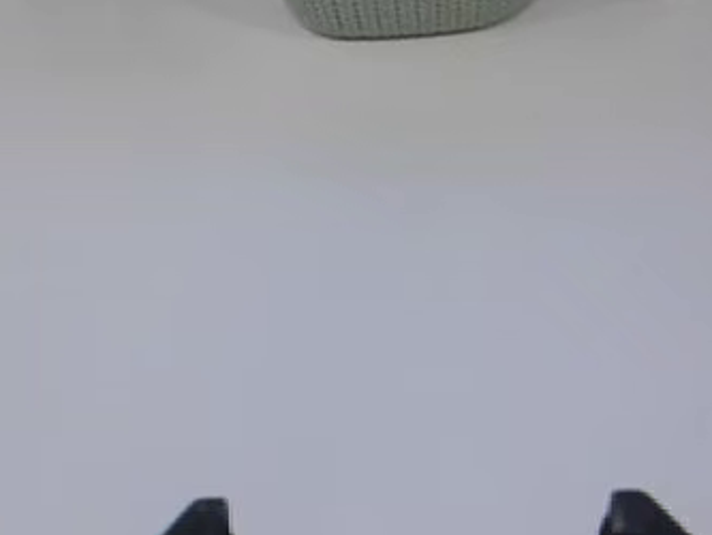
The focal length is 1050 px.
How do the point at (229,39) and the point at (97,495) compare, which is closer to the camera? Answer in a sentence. Between the point at (229,39) and the point at (97,495), the lens is nearest to the point at (97,495).
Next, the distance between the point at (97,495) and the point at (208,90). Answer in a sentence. The vector from the point at (97,495) to the point at (208,90) has a length of 8.8in.
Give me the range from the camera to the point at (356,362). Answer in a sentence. The range from the camera to the point at (356,362) is 16.6in.
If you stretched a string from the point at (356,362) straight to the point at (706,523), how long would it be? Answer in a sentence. Measured in 3D, the distance from the point at (356,362) to the point at (706,523) is 5.8in.
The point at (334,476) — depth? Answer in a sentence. In this image, the depth of the point at (334,476) is roughly 15.4in.
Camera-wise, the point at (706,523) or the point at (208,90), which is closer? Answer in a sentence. Of the point at (706,523) and the point at (208,90), the one in front from the camera's view is the point at (706,523).
